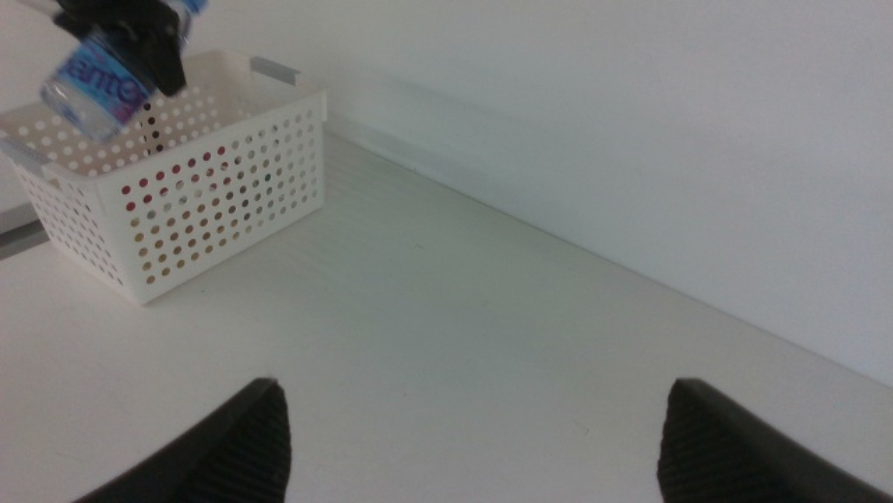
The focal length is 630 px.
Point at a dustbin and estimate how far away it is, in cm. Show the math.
Location: (182, 183)
Edges: (37, 217), (322, 133)
Span in the image = sqrt((322 - 37)^2 + (217 - 133)^2) = 297 px
Real span: about 28.7 cm
Depth = focal length * real span / span in the image = 630 * 28.7 / 297 = 60.9 cm
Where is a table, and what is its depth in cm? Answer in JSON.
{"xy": [461, 363], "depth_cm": 54.7}
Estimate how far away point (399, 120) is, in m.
0.788
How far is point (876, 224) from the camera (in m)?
0.486
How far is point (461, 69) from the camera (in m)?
0.686
